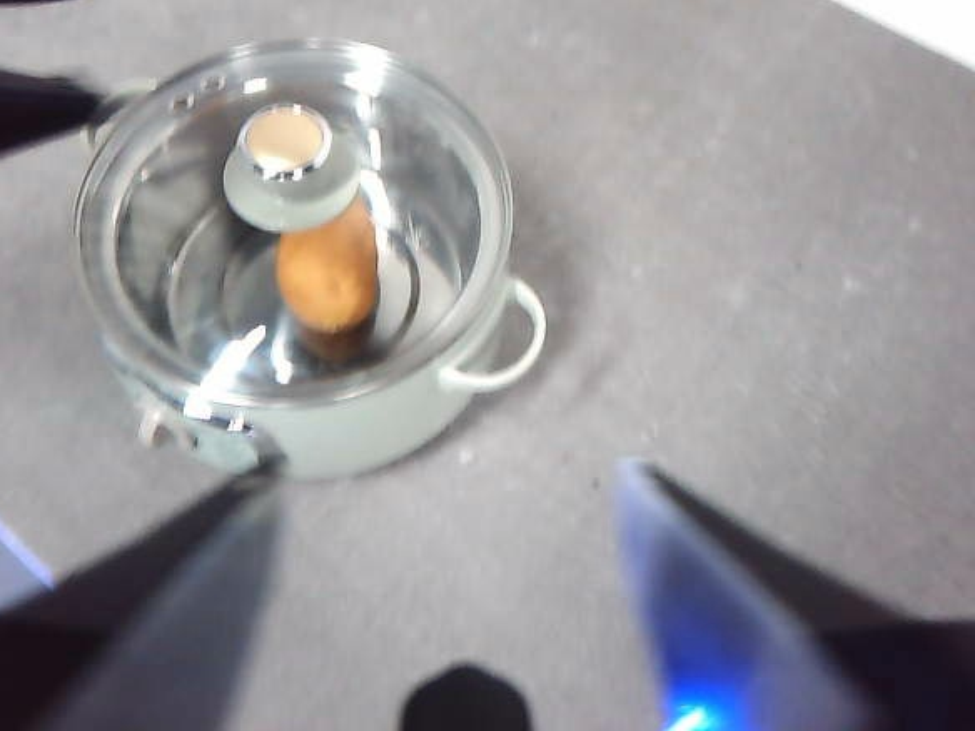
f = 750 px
Q: Which side edge, left or right, could the lid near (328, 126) reach with the shorter sideways trip?
A: left
Q: Which side of centre, left or right, is the only one the orange-brown potato is present in?
A: left
Q: Sideways bump of the lid with the gripper: leading edge is left or right, camera view?
A: left
